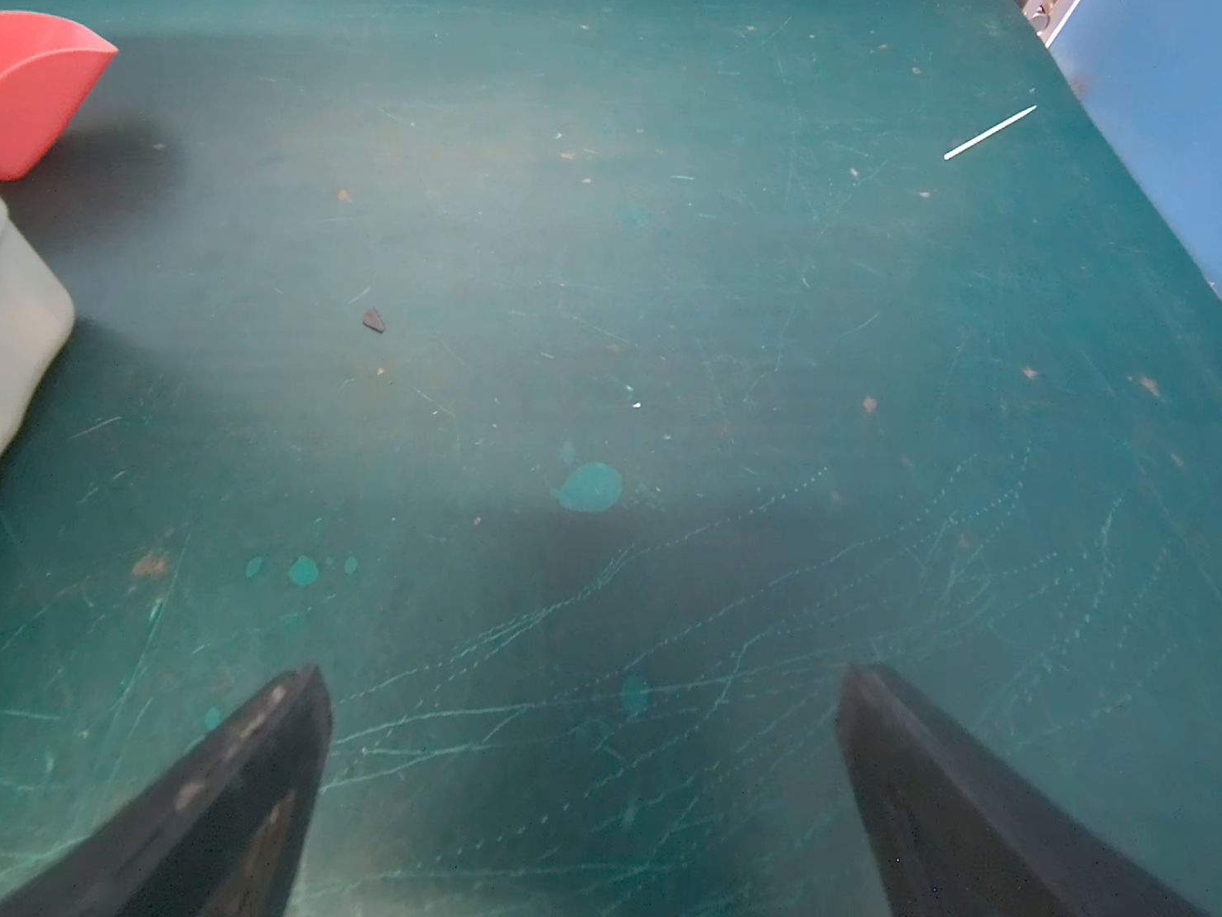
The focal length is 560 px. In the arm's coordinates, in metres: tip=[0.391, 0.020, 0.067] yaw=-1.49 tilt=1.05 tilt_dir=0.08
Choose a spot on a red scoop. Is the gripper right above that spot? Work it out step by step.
Red scoop: pixel (9, 87)
Where the gripper would land: (575, 745)
Gap right in the picture ≈ -0.227 m
Gap up in the picture ≈ 0.205 m
Picture right, in the arm's axes = (cos(yaw), sin(yaw)) = (cos(-1.49), sin(-1.49)) = (0.081, -0.997)
Picture up, in the arm's axes = (-sin(yaw), cos(yaw)) = (0.997, 0.081)
Move = gap right * picture right + gap up * picture up = -0.227 * (0.081, -0.997) + 0.205 * (0.997, 0.081) = (0.186, 0.243) m
Goal = tip + move = (0.391, 0.020) + (0.186, 0.243) = (0.577, 0.263) m
Length of the move = sqrt(0.186^2 + 0.243^2) = 0.306 m
Lined up (within 0.02 m)? 0.306 >= 0.02, so no
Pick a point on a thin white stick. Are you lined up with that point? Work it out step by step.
Thin white stick: pixel (990, 133)
Where the gripper would land: (575, 745)
Gap right in the picture ≈ 0.199 m
Gap up in the picture ≈ 0.242 m
Picture right, in the arm's axes = (cos(yaw), sin(yaw)) = (cos(-1.49), sin(-1.49)) = (0.081, -0.997)
Picture up, in the arm's axes = (-sin(yaw), cos(yaw)) = (0.997, 0.081)
Move = gap right * picture right + gap up * picture up = 0.199 * (0.081, -0.997) + 0.242 * (0.997, 0.081) = (0.257, -0.179) m
Goal = tip + move = (0.391, 0.020) + (0.257, -0.179) = (0.648, -0.159) m
Length of the move = sqrt(0.257^2 + (-0.179)^2) = 0.313 m
Lined up (within 0.02 m)? 0.313 >= 0.02, so no
